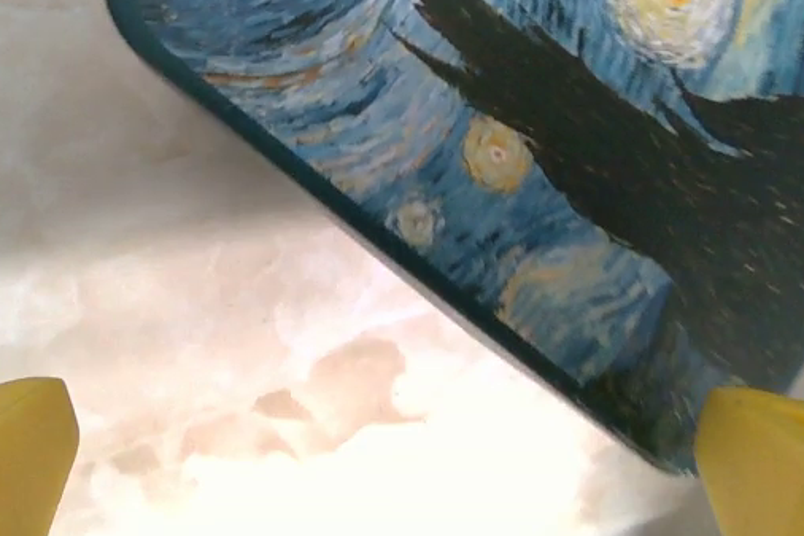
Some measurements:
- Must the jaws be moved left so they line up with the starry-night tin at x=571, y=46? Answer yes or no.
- No.
